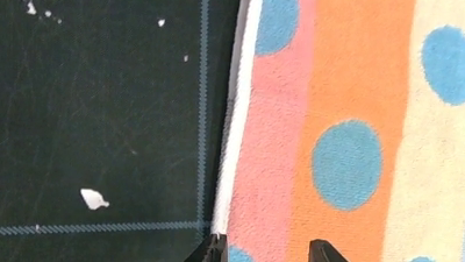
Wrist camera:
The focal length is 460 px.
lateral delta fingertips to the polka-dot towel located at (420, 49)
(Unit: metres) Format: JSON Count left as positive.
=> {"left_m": -0.085}
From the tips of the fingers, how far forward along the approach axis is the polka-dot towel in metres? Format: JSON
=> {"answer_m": 0.146}
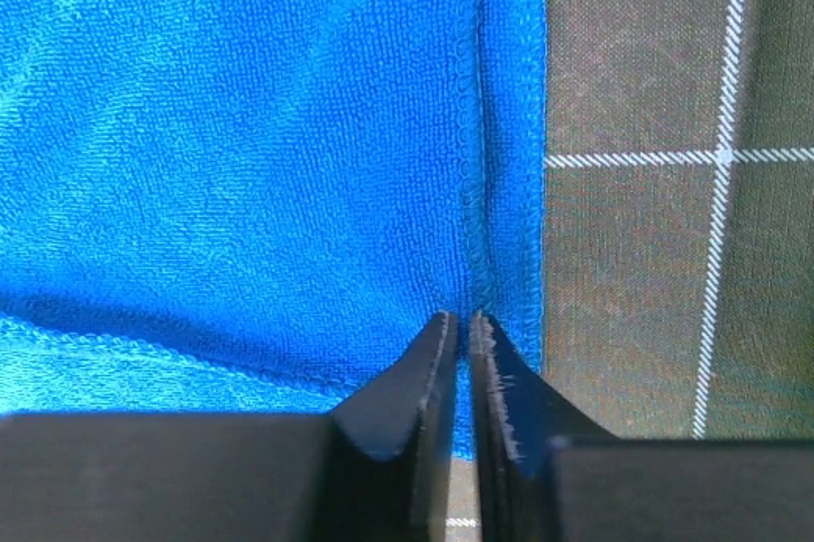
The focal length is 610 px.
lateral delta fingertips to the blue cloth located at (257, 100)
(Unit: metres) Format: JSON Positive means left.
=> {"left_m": 0.048}
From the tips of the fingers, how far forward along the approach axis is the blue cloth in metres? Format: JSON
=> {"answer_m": 0.038}
